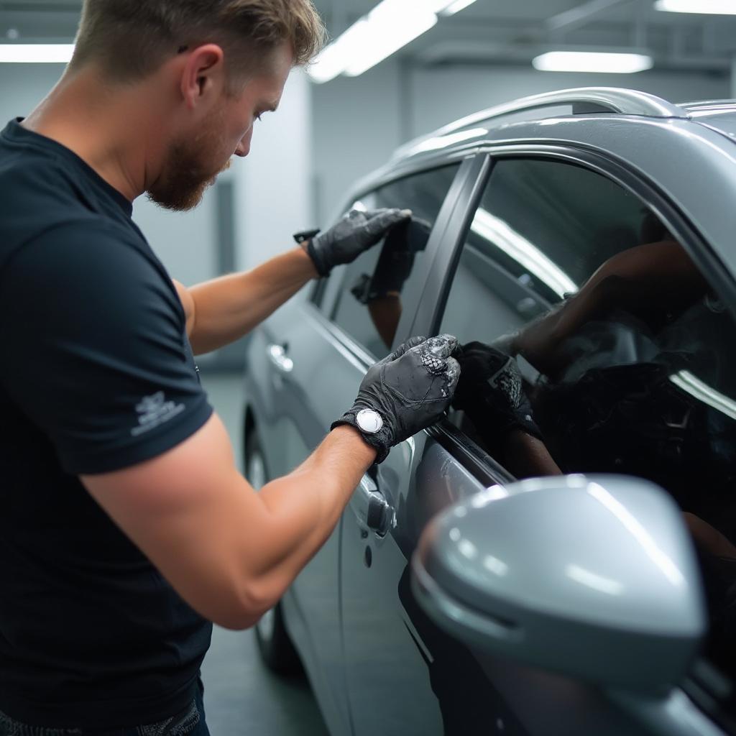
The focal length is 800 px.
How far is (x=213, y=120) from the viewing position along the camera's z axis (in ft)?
3.51

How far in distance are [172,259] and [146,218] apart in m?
0.46

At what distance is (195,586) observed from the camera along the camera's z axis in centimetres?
90

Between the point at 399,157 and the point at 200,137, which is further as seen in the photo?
the point at 399,157

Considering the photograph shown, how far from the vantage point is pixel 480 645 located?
0.70m

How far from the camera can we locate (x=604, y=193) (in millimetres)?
1163

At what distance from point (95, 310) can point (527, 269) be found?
77 cm

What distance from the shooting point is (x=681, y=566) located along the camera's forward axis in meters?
0.65

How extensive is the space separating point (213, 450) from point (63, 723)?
1.65ft

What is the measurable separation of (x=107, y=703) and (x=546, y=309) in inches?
34.1

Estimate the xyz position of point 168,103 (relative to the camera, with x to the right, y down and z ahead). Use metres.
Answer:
(-0.26, -0.34, 1.02)

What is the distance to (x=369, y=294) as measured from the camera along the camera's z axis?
1.99 m

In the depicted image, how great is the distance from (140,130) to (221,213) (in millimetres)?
6957

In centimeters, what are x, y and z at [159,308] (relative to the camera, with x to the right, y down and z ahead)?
(-23, -6, 87)

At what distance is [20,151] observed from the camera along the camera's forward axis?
965 mm

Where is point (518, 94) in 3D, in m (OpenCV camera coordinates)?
(2.16, -3.92, 11.41)

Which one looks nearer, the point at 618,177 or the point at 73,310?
the point at 73,310

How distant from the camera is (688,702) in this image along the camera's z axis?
725 millimetres

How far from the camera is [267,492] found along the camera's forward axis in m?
1.02

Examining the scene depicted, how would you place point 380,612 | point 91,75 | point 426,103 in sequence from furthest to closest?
1. point 426,103
2. point 380,612
3. point 91,75

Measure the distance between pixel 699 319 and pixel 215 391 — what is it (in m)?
6.07

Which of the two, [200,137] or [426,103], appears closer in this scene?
[200,137]

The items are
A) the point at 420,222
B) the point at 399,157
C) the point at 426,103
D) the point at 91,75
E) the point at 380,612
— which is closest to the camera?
the point at 91,75
